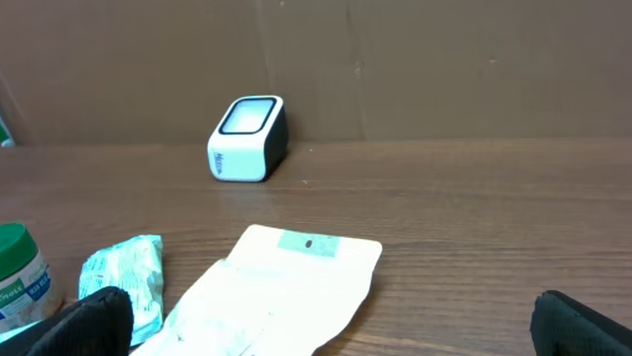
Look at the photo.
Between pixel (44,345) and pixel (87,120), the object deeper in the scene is pixel (87,120).
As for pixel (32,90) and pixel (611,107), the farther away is pixel (32,90).
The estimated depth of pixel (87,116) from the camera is 0.837 m.
